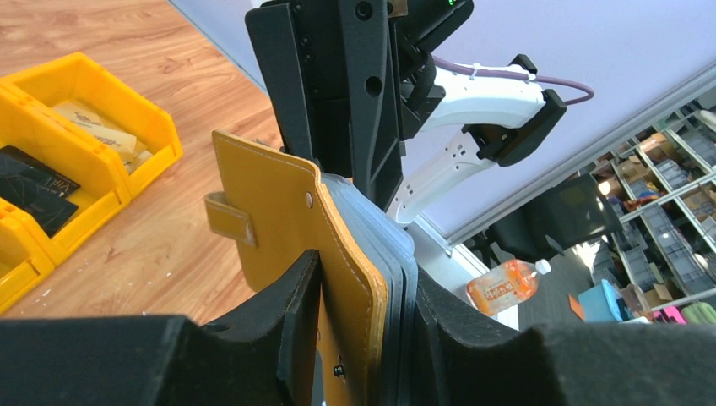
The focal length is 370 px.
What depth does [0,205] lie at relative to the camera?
1.122 feet

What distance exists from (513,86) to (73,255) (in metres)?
0.55

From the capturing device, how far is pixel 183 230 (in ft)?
1.75

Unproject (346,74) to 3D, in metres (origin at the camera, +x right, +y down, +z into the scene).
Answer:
(-0.008, -0.063, 0.172)

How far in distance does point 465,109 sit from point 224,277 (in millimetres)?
404

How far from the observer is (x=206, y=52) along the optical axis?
788 mm

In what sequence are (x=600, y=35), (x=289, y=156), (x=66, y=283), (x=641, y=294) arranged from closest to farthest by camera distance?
(x=289, y=156) → (x=66, y=283) → (x=600, y=35) → (x=641, y=294)

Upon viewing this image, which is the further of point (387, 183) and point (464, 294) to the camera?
point (464, 294)

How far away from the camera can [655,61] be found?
67.0cm

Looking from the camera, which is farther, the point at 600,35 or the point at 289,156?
the point at 600,35

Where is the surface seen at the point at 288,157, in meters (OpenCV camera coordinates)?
(-0.030, -0.020, 0.146)

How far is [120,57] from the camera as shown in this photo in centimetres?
63.3

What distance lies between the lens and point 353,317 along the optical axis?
10.8 centimetres

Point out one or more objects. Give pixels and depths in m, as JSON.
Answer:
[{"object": "yellow cover", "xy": [279, 211], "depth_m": 0.163}]

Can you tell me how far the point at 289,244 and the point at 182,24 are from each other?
0.83 m

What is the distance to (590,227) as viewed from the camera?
236.6 centimetres

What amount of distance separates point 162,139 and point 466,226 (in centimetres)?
73.3

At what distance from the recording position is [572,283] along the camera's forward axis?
3.90 m
